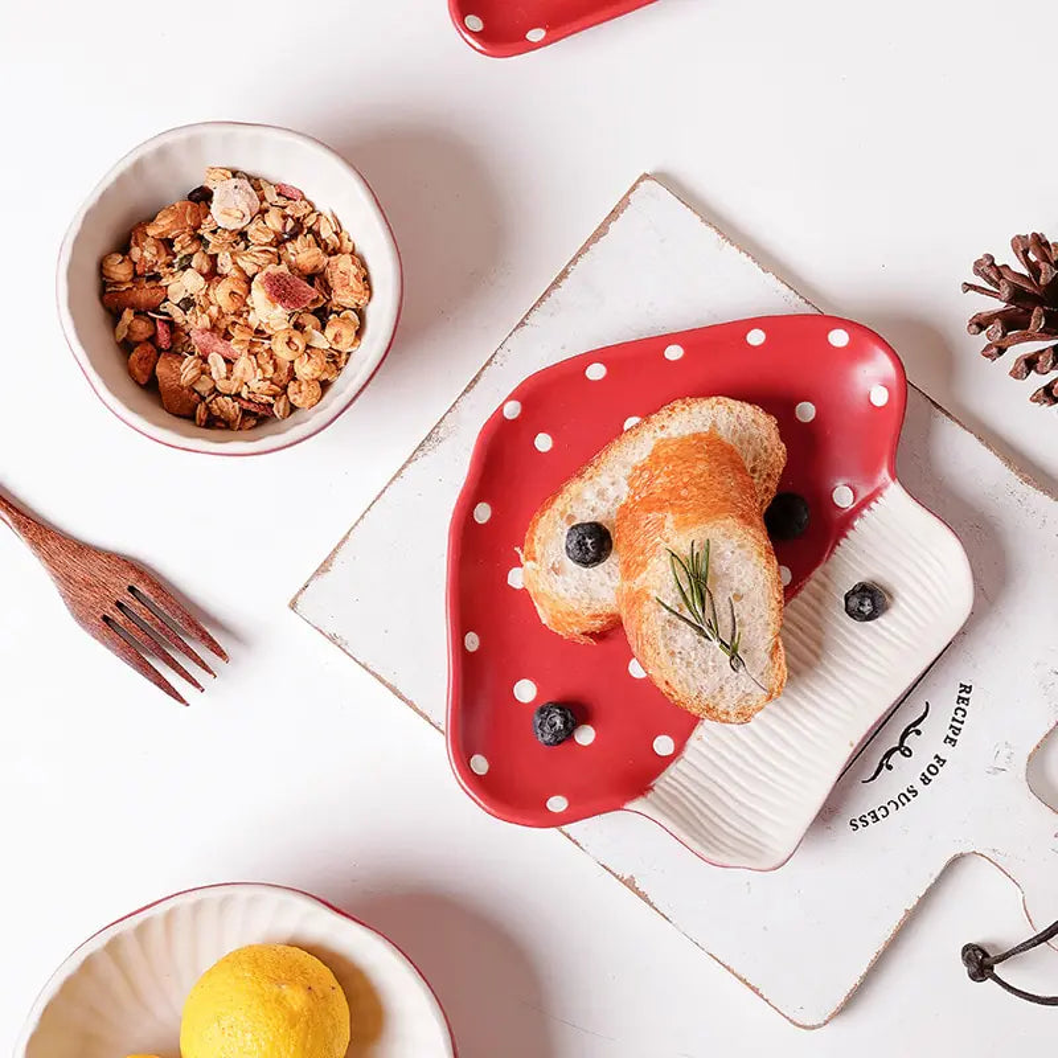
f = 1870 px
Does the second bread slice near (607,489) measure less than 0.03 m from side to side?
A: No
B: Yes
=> A
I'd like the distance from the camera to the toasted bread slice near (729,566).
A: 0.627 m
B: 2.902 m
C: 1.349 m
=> A
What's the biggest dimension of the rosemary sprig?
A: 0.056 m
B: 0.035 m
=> A
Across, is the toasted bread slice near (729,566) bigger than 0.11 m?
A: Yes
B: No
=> B
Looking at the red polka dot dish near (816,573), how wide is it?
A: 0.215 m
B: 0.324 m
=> A
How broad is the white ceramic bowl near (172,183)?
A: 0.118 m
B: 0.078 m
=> A
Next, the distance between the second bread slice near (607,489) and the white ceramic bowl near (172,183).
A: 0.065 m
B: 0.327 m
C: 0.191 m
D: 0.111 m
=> C
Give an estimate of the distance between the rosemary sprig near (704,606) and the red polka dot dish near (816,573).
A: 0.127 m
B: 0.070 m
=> B
